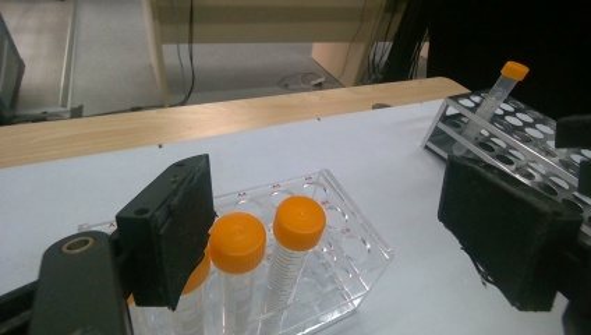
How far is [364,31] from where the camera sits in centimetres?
168.0

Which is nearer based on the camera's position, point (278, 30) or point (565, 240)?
point (565, 240)

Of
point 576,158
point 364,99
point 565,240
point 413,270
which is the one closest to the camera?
point 565,240

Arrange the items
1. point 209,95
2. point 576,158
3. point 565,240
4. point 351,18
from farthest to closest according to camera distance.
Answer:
point 209,95 > point 351,18 > point 576,158 > point 565,240

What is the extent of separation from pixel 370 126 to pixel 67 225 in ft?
1.14

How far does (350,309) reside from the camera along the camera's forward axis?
0.722ft

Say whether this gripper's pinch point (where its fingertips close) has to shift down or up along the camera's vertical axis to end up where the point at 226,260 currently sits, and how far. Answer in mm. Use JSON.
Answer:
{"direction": "down", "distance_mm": 31}

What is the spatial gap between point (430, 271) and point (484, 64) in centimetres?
123.6

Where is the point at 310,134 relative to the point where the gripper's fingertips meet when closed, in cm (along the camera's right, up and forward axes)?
(0.9, 4.3, 26.6)

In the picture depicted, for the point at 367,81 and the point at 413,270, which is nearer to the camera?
the point at 413,270

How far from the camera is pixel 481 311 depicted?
0.23 metres

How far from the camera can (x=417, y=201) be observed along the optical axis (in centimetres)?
31.8

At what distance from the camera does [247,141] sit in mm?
349

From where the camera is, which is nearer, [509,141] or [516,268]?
[516,268]

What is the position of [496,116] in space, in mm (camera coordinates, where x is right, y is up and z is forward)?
(223, 56, 332)

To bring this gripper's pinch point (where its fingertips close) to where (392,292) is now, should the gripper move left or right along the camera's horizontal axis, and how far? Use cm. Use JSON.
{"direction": "right", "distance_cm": 6.6}

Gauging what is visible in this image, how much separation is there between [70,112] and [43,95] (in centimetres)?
21.4

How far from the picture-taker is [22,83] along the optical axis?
1.53 meters

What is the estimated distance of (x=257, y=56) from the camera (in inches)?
88.06

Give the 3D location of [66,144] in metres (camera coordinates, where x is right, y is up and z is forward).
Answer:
(-0.250, 0.025, 0.328)

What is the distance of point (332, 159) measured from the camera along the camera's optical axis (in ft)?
1.14

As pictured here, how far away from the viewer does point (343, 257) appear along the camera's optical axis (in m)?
0.17

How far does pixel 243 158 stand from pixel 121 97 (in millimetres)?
1570

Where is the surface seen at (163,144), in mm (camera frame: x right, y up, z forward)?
(-140, 25, 322)

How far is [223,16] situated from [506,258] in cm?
150.4

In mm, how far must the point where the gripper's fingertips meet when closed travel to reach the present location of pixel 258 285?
73

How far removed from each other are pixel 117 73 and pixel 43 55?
1.523 ft
